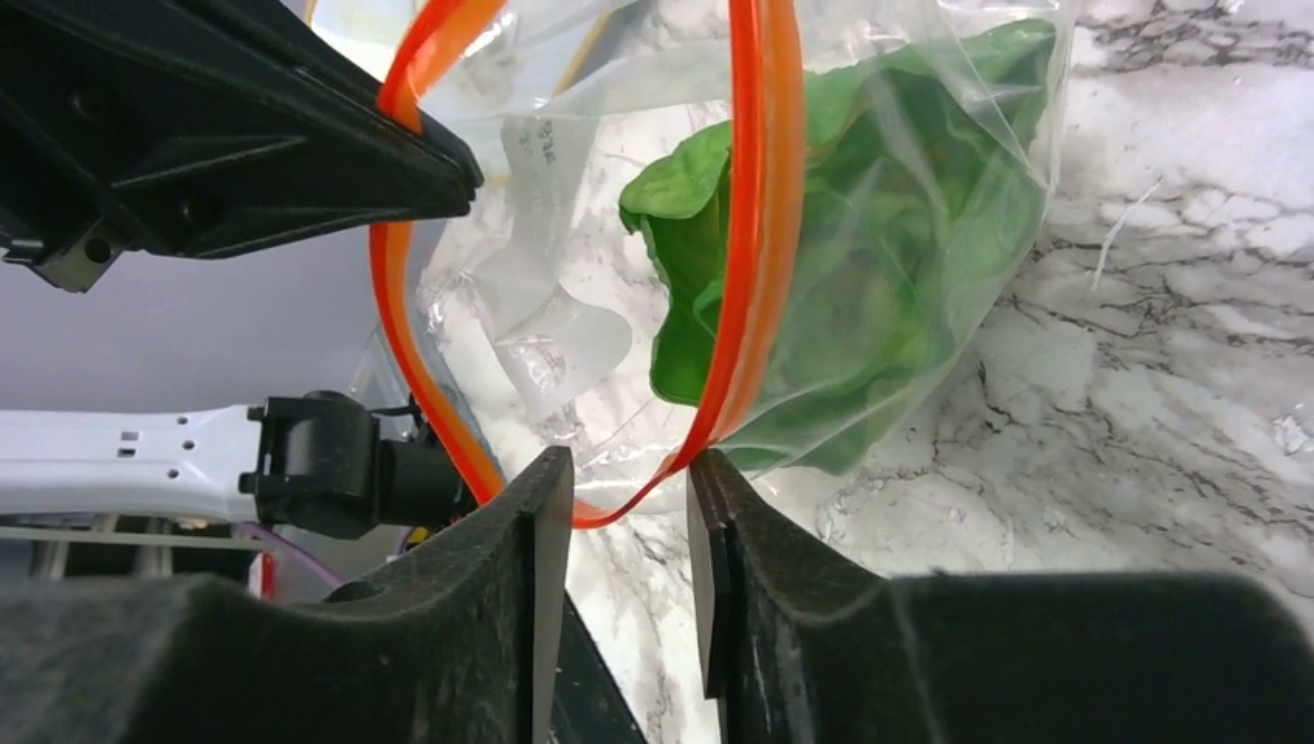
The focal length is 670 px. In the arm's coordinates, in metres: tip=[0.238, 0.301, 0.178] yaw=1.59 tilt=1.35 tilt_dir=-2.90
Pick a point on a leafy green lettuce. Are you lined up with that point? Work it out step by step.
Leafy green lettuce: at (924, 192)
Going straight down, the gripper lands at: (943, 535)
Error right in the picture ≈ 0.056 m (as if seen from straight overhead; perspective puts the point's pixel left of the landing spot)
Error up in the picture ≈ 0.068 m
Picture right, in the arm's axes = (cos(yaw), sin(yaw)) = (cos(1.59), sin(1.59)) = (-0.019, 1.000)
Picture up, in the arm's axes = (-sin(yaw), cos(yaw)) = (-1.000, -0.019)
Move = error right × picture right + error up × picture up = 0.056 × (-0.019, 1.000) + 0.068 × (-1.000, -0.019) = (-0.069, 0.055) m
Goal = tip + move = (0.238, 0.301) + (-0.069, 0.055) = (0.169, 0.356) m
Length of the move = √((-0.069)² + 0.055²) = 0.088 m
Lined up (within 0.02 m)? 0.088 ≥ 0.02, so no
